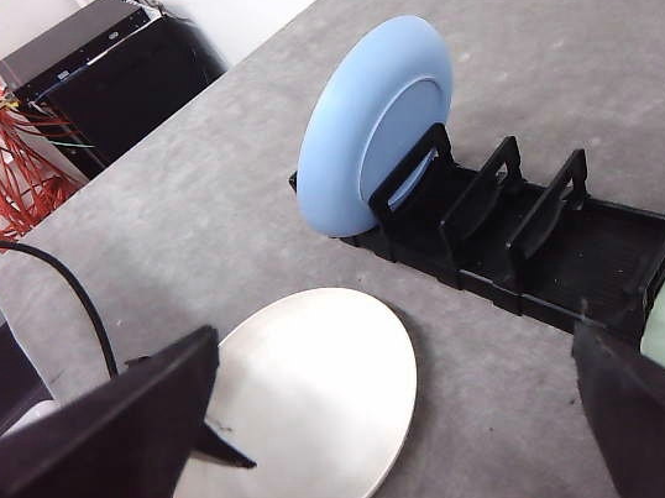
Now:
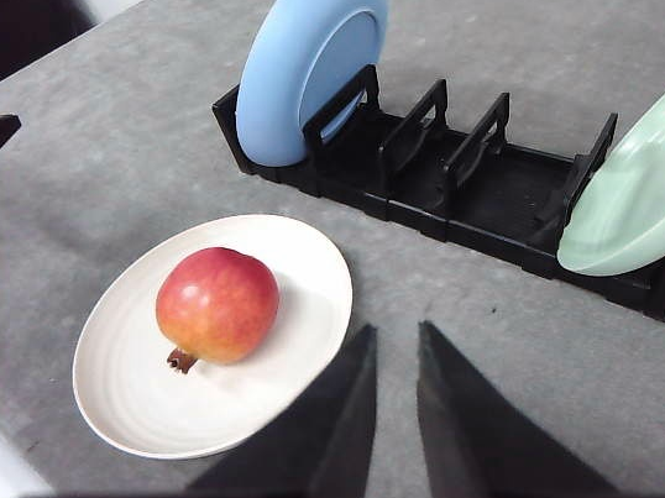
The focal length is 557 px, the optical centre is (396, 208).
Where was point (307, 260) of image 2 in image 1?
[377, 337]
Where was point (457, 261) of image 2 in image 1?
[534, 339]
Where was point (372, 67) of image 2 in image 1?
[440, 125]
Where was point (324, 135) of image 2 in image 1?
[392, 202]
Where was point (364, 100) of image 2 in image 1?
[437, 155]
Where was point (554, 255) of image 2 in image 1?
[637, 342]
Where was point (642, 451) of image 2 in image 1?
out of view
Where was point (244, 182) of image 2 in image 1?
[326, 246]
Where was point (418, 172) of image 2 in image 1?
[493, 233]
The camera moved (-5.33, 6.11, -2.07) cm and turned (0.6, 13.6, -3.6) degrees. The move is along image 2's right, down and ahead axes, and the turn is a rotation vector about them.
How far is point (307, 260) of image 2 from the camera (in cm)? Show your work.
Match in image 1: (377, 337)
Lens distortion: small
Without the rotation = (377, 337) rotated by (-0.6, -13.6, 3.6) degrees = (232, 343)
Shift in y = 343 − 260 = 83 px
Pixels from centre = 343 − 208 = 135 px
Depth = (focal length × move down − pixels from centre × move ahead) / shift = (557 × 6.11 − 135 × (-2.07)) / 83 = (3403.27 − (-279.45)) / 83 = 3682.72 / 83 = 44.4 cm
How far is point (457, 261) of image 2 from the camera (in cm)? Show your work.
Match in image 1: (534, 339)
Lens distortion: small
Without the rotation = (534, 339) rotated by (-0.6, -13.6, 3.6) degrees = (391, 346)
Shift in y = 346 − 261 = 85 px
Pixels from centre = 346 − 208 = 138 px
Depth = (focal length × move down − pixels from centre × move ahead) / shift = (557 × 6.11 − 138 × (-2.07)) / 85 = (3403.27 − (-285.66)) / 85 = 3688.93 / 85 = 43.4 cm
